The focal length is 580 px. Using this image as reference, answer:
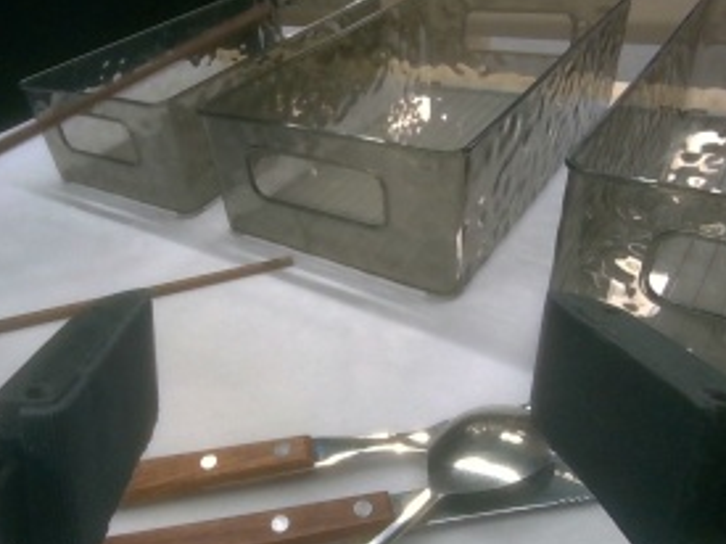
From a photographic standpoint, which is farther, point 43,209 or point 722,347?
point 43,209

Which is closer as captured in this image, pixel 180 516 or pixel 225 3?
pixel 180 516

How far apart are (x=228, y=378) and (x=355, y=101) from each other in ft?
0.862

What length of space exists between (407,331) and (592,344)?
17.8cm

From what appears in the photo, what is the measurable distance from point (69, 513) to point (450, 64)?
482mm

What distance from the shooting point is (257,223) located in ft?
1.067

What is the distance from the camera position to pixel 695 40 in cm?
37.7

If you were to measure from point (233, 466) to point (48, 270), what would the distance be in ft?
0.676

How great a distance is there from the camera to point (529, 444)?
0.210 metres

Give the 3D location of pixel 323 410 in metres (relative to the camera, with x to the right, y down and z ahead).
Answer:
(-0.017, 0.056, 0.231)

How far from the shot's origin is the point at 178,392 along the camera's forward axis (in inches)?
9.55

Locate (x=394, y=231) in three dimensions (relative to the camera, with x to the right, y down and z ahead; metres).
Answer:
(0.014, -0.019, 0.270)

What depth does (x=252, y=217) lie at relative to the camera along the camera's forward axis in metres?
0.324

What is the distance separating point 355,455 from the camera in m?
0.206

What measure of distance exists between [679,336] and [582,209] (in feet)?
0.191

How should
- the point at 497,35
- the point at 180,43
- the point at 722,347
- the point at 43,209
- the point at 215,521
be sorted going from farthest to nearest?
the point at 180,43 > the point at 497,35 > the point at 43,209 > the point at 722,347 > the point at 215,521

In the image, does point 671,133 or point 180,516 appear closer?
point 180,516

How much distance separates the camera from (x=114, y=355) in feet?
0.248

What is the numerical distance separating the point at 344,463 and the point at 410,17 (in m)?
0.373

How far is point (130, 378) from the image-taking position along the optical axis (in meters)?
0.081

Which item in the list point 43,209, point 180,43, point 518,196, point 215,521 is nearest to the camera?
point 215,521

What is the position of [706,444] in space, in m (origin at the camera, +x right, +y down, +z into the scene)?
(0.039, 0.020, 0.071)

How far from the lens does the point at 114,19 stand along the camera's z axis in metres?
0.774
